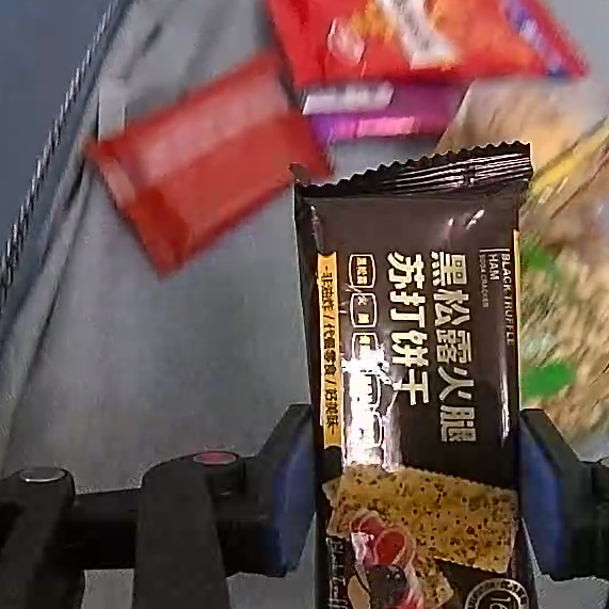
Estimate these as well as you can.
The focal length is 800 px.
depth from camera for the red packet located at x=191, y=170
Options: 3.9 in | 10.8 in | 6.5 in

10.8 in

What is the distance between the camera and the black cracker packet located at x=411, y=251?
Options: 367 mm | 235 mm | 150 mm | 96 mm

150 mm

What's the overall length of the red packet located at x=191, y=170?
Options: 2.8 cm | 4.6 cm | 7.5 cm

7.5 cm

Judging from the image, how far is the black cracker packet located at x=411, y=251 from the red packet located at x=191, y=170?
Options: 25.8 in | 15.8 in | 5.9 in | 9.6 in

5.9 in

